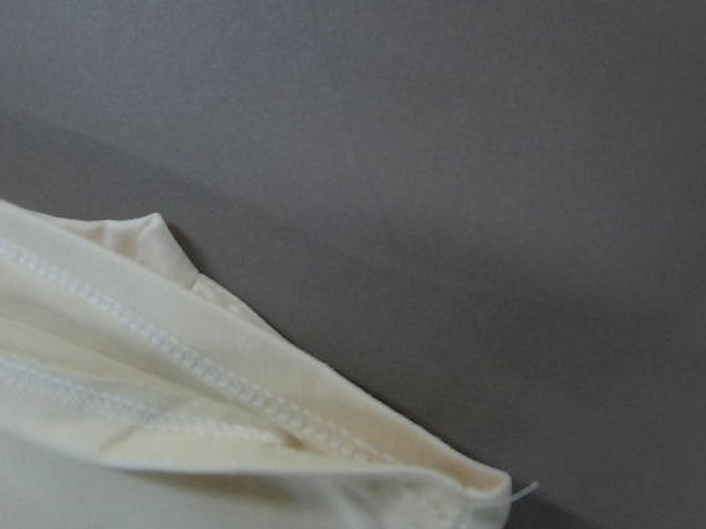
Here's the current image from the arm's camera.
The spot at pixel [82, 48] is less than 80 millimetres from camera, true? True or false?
false
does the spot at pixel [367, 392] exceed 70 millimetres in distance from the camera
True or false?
true
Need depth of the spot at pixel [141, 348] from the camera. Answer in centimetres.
16.7 centimetres
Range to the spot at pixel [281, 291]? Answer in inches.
6.6 inches
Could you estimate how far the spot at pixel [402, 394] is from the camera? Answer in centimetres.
16.1 centimetres
